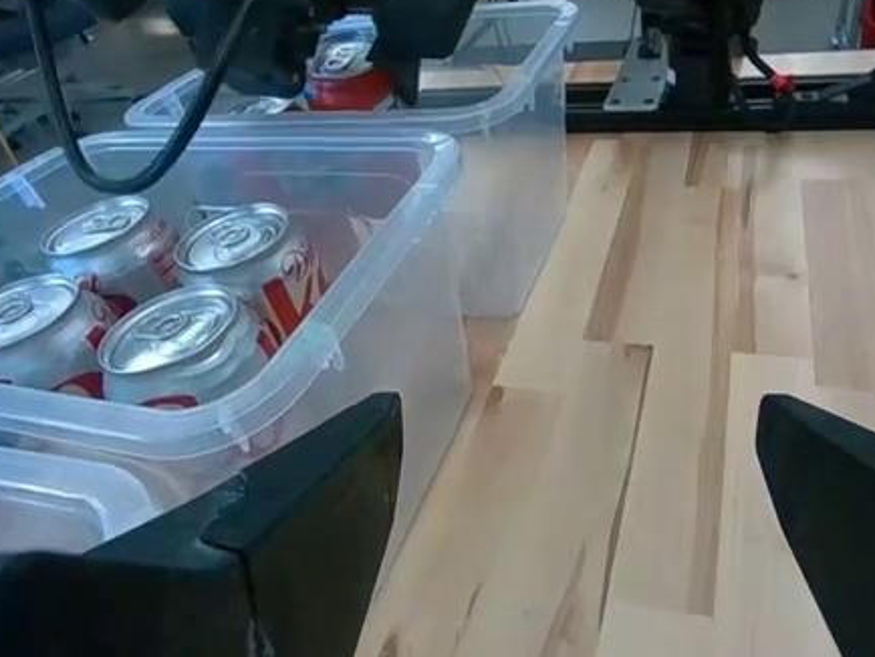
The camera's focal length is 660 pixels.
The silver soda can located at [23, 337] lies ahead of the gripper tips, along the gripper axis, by 6 in.
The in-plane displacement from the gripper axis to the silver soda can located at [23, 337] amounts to 9 in to the left and 2 in down.
